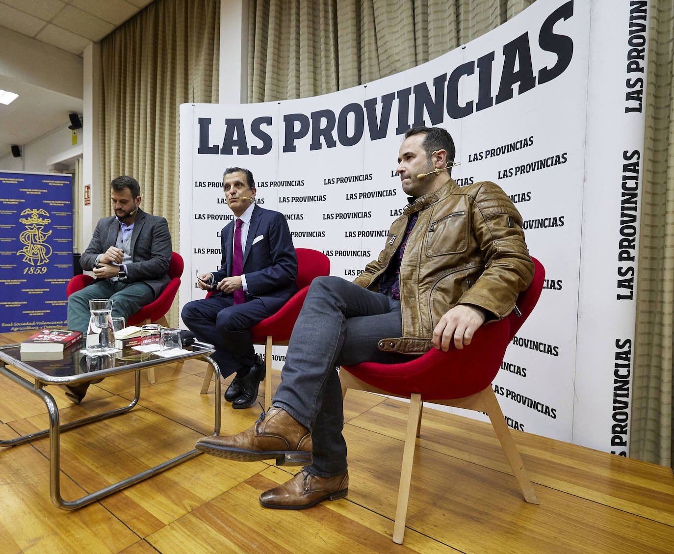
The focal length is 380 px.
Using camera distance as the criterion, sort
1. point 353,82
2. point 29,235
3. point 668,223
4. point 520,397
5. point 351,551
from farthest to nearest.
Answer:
point 29,235 → point 353,82 → point 520,397 → point 668,223 → point 351,551

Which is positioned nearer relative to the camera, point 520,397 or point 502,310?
point 502,310

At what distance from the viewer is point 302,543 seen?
1034mm

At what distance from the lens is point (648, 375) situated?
5.25 feet

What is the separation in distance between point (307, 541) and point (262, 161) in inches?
107

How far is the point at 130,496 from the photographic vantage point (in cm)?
124

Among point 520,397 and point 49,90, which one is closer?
point 520,397

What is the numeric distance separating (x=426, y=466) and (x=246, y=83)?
3423 millimetres

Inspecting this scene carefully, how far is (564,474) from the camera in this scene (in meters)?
1.42

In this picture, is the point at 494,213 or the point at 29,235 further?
the point at 29,235

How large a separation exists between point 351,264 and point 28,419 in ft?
6.51

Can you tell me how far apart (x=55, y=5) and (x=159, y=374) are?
14.4ft

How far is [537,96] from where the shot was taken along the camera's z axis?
1.80 m

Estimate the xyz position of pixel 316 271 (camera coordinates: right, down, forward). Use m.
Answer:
(-0.13, -0.03, 2.33)

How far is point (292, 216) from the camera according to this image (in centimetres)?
303

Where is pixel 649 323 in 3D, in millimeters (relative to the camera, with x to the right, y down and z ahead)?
(1321, 197, 1606)

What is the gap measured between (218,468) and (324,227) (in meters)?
1.86

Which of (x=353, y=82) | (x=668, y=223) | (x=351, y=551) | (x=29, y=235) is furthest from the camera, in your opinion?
(x=29, y=235)

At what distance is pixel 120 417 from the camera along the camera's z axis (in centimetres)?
188

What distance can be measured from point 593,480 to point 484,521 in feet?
1.76

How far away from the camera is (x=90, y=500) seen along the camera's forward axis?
1177mm

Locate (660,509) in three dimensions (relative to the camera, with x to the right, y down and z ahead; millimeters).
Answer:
(1030, 740, 1209)

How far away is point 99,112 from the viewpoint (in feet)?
16.9
